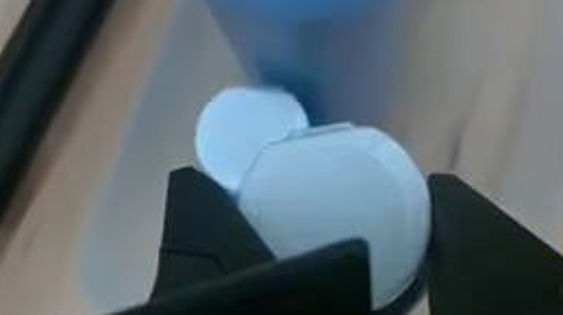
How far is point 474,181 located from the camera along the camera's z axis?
25.7 cm

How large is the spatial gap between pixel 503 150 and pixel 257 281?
21.7 centimetres

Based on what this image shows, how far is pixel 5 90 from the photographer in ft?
0.87

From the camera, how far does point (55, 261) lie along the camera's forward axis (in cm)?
26.8

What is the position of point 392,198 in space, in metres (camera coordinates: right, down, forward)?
(0.015, 0.005, 0.092)

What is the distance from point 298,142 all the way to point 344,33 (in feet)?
0.17

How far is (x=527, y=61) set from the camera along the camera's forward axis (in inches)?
10.31

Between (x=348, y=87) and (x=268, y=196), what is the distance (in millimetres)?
86

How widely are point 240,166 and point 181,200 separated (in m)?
0.07

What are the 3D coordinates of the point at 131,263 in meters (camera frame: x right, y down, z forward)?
(-0.052, 0.037, 0.265)

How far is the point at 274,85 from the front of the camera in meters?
0.17

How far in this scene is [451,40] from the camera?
26.6 cm

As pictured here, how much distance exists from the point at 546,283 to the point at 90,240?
0.728ft

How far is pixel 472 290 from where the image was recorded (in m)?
0.07

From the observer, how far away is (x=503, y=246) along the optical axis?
76 mm

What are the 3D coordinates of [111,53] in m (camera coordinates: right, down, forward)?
(-0.064, -0.041, 0.279)

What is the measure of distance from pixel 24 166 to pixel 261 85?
139 mm

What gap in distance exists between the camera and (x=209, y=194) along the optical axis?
94mm
